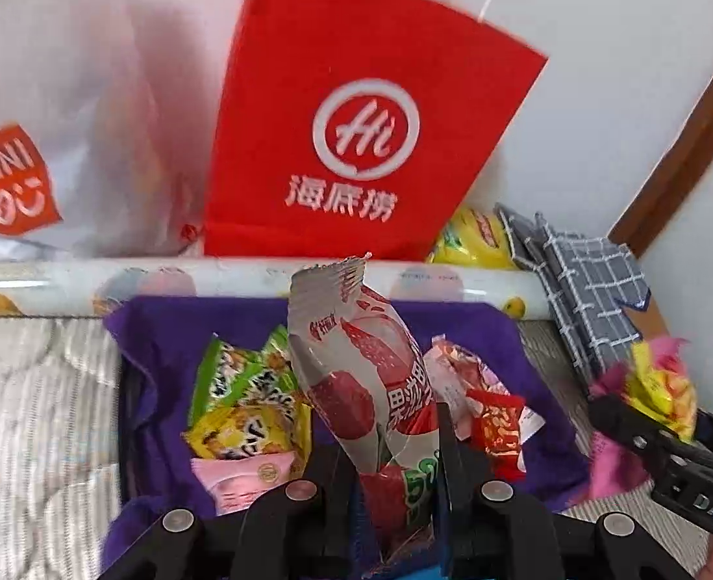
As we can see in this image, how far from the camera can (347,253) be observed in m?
0.377

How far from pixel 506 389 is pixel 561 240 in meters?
0.281

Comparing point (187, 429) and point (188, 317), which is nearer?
point (187, 429)

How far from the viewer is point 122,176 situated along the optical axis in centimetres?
24.5

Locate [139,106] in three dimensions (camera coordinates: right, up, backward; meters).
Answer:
(-0.166, 0.139, -0.247)

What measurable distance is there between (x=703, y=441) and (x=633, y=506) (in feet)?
0.638

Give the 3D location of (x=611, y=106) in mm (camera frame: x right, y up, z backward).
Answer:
(354, 270, -441)

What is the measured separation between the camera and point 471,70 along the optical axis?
262 mm

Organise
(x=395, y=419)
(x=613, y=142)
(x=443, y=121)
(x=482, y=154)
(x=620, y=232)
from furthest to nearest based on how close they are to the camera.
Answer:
(x=620, y=232) → (x=613, y=142) → (x=482, y=154) → (x=443, y=121) → (x=395, y=419)

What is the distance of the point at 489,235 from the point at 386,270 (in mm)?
199

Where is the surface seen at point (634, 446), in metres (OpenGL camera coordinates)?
(0.127, -0.071, -0.141)

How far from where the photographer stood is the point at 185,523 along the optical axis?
0.204 ft

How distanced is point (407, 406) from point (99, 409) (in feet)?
0.790

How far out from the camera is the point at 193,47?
0.982ft

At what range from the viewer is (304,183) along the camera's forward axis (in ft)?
1.040

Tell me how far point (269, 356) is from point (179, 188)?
0.669ft

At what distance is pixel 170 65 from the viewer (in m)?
0.304

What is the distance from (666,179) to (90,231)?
798mm

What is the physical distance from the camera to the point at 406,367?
9.0 cm

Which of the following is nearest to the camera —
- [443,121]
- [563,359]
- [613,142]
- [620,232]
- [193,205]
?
[443,121]

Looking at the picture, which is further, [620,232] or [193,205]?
[620,232]

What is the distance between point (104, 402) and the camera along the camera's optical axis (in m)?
0.230

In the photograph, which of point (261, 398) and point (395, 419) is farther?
point (261, 398)
